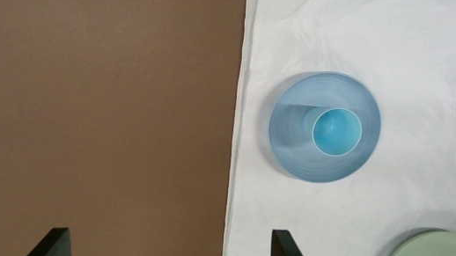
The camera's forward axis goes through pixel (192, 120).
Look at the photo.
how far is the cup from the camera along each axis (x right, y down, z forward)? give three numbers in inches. (9.5, 0.7, 22.4)
